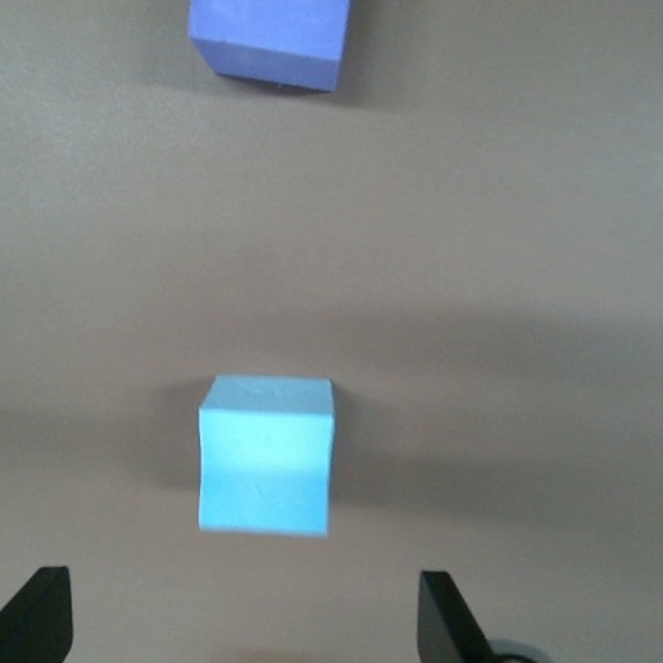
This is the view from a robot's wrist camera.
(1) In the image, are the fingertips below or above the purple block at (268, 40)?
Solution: Below.
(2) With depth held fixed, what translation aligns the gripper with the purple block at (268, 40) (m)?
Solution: Right 0.00 m, up 0.18 m.
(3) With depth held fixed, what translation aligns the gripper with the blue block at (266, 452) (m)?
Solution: Right 0.00 m, up 0.01 m.
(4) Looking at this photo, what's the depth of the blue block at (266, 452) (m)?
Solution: 0.27 m.
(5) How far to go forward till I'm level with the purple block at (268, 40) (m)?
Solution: 0.09 m.
